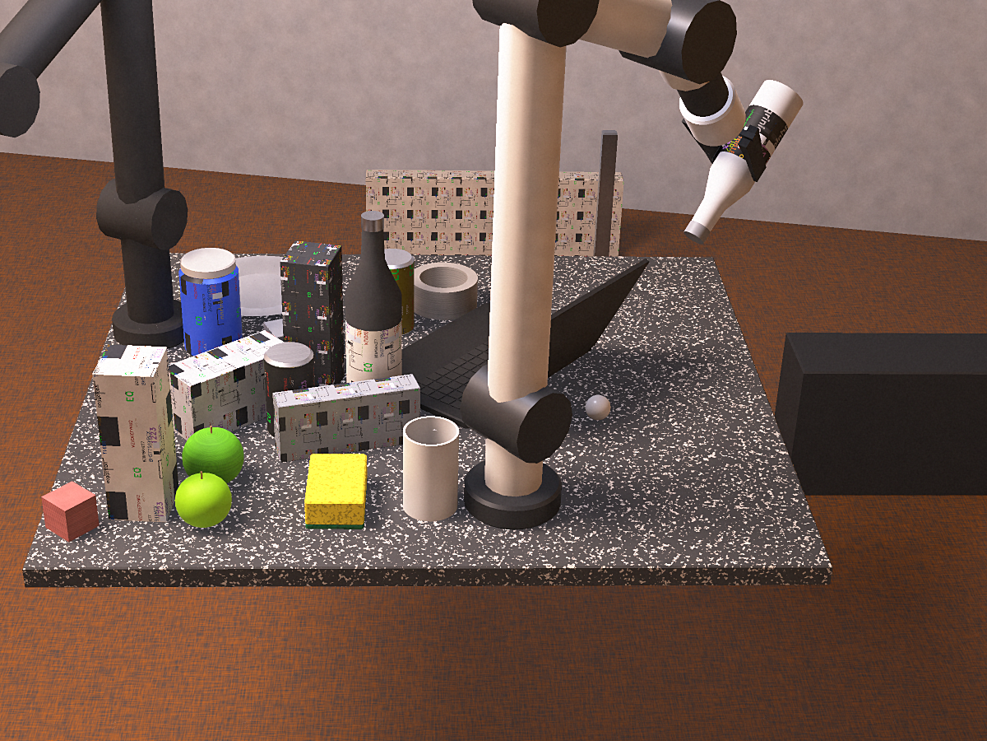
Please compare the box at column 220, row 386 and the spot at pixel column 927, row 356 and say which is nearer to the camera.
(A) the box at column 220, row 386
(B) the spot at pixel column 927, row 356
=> A
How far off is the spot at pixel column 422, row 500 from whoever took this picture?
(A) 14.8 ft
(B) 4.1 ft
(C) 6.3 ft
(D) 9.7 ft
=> C
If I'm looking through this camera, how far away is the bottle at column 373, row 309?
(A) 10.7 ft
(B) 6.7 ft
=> B
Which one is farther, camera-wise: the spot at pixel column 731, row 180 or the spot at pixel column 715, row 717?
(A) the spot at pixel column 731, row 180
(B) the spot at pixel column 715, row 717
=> B
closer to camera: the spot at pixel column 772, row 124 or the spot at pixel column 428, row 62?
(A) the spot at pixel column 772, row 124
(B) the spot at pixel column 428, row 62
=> A
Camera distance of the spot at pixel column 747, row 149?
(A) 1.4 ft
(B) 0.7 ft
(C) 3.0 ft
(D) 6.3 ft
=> D
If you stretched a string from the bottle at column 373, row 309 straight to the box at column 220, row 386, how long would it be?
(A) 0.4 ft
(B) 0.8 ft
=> B
